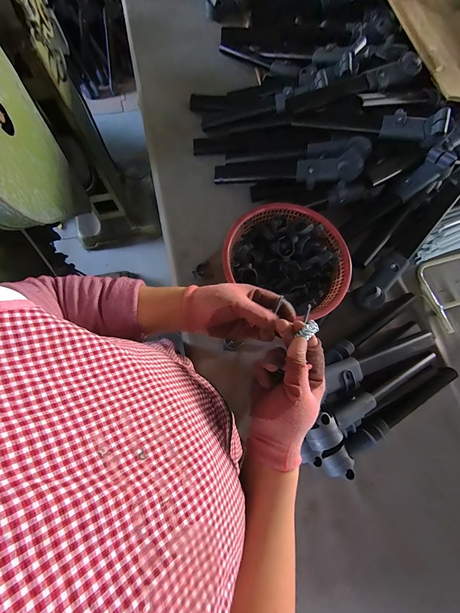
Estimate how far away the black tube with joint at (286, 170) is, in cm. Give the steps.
Edges: (214, 179), (364, 167)
True span ≈ 41.6 cm
Apparent span = sqrt((364 - 214)^2 + (179 - 167)^2) = 150 px
Focal length ≈ 260 px
Depth = focal length * true span / apparent span = 260 * 41.6 / 150 = 72.1 cm
